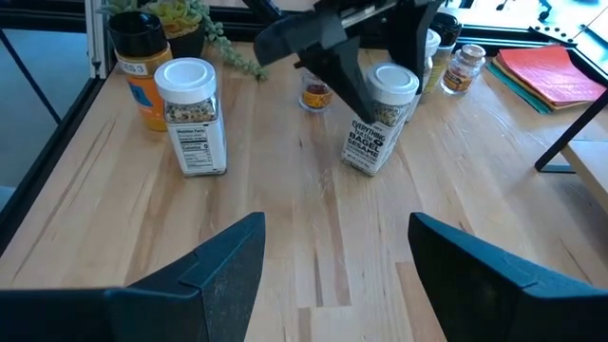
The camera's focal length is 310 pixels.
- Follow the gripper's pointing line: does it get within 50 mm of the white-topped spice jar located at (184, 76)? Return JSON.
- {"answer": false}
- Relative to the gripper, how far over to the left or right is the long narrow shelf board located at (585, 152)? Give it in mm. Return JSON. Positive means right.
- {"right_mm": 276}
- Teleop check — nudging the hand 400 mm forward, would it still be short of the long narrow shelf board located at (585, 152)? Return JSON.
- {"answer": false}
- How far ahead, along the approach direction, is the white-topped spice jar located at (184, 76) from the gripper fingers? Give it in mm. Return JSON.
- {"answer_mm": 149}
